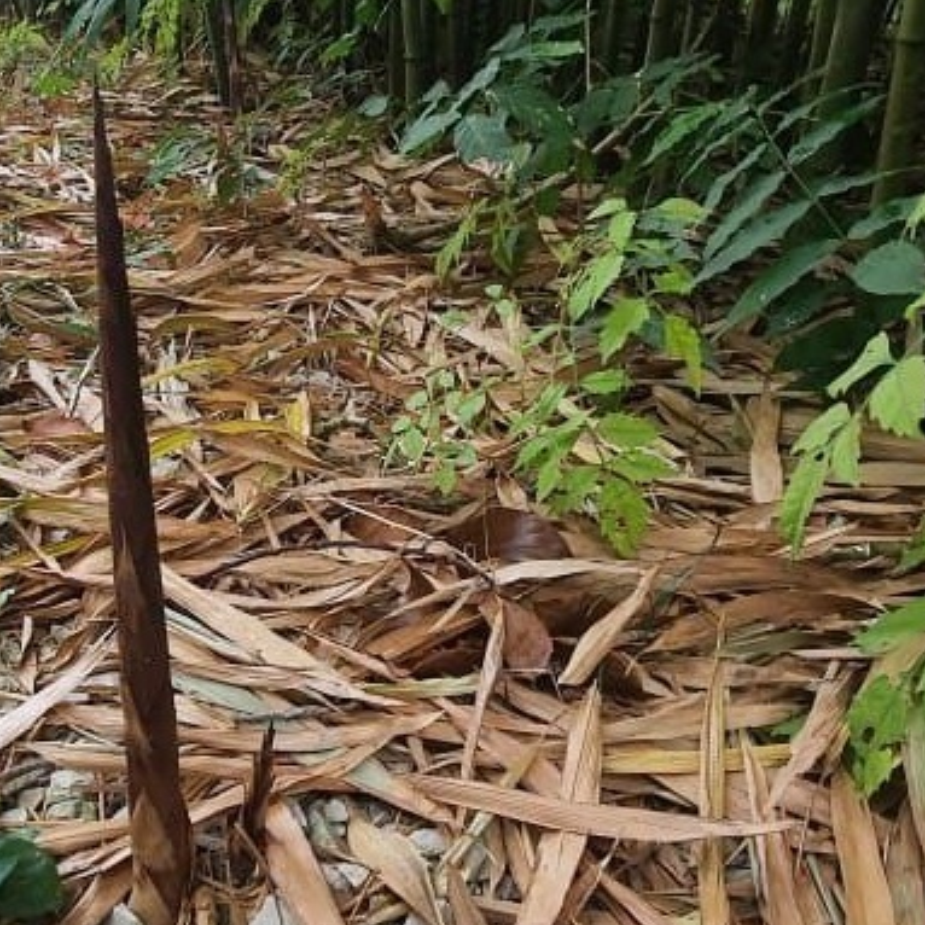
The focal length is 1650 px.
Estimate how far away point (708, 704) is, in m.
1.119
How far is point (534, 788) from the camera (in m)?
1.074
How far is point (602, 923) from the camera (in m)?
0.994
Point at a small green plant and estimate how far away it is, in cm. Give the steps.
Pixel: (542, 423)
Edges: (426, 377), (670, 472)
Size in the image = sqrt((670 - 426)^2 + (472 - 377)^2) = 262 px
Real size: about 21.8 cm
Distance = focal length * real size / size in the image = 1650 * 21.8 / 262 = 137.3 cm
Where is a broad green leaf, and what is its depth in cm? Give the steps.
Pixel: (877, 730)
Edges: (865, 793), (887, 677)
Size in the image = sqrt((887 - 865)^2 + (793 - 677)^2) = 118 px
Real size: about 7.3 cm
Distance = focal length * real size / size in the image = 1650 * 7.3 / 118 = 102.1 cm
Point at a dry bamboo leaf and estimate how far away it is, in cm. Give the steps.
Pixel: (578, 812)
Edges: (414, 783), (776, 832)
Size in the image = sqrt((776 - 414)^2 + (832 - 783)^2) = 365 px
Real size: about 23.1 cm
Distance = focal length * real size / size in the image = 1650 * 23.1 / 365 = 104.4 cm
